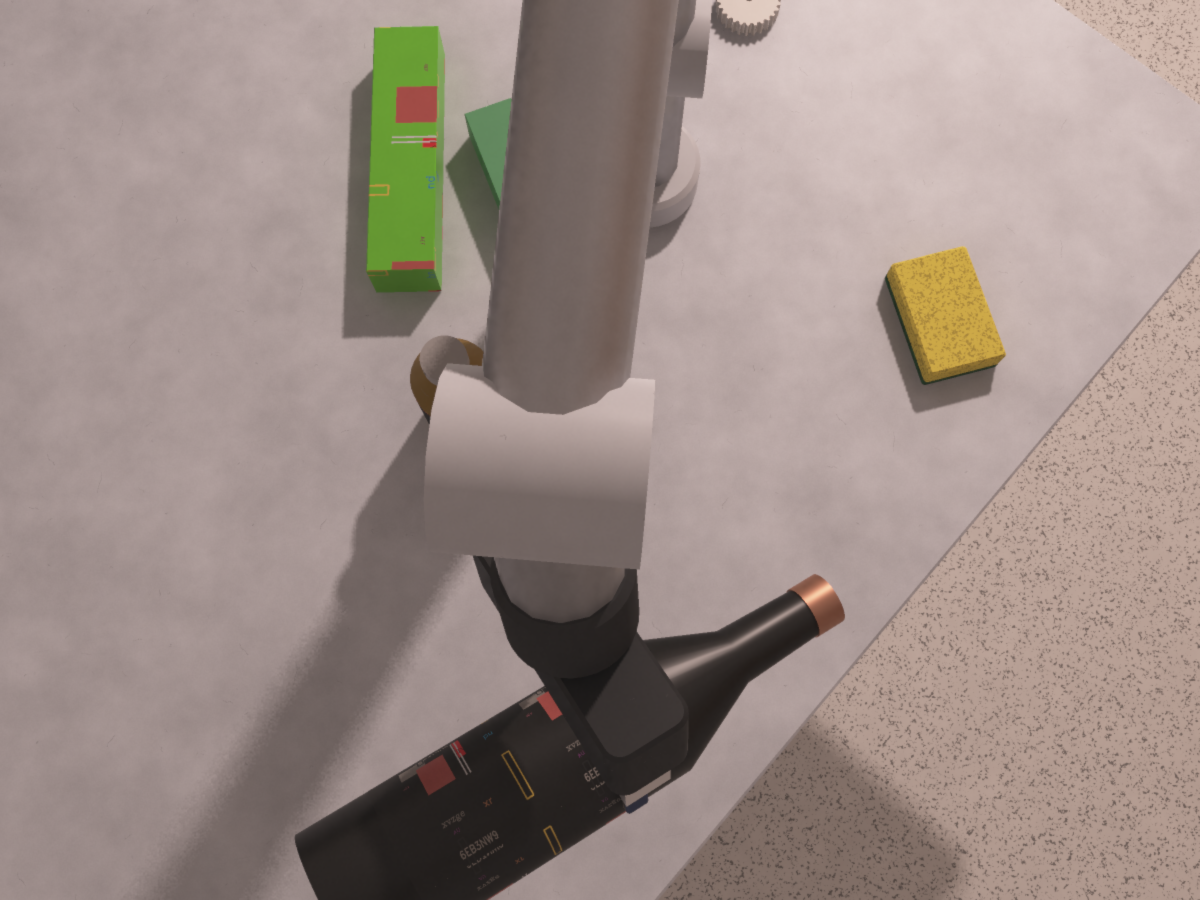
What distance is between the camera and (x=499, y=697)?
31.68 inches

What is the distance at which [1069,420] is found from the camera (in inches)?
63.66

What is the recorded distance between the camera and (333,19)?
94.3cm

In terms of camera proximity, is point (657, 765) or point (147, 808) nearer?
point (657, 765)

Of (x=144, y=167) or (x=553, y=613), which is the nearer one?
(x=553, y=613)

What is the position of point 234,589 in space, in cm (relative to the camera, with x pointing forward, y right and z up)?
(82.5, -25.6, -9.8)

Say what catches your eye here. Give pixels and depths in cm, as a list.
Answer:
- bottle (534, 774): 56.7 cm

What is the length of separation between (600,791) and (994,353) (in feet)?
1.486

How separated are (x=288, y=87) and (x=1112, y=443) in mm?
1197

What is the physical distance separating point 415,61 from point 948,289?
43.1 centimetres

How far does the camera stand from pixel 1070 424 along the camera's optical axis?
1.616 metres

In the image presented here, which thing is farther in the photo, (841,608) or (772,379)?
(772,379)

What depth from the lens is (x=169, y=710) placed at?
80.4 cm

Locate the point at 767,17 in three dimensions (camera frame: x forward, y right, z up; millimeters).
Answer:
(925, 132, 340)

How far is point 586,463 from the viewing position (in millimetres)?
350

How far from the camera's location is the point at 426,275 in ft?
2.796

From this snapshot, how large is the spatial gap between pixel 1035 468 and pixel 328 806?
1.142 m

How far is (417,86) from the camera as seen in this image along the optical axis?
0.881m
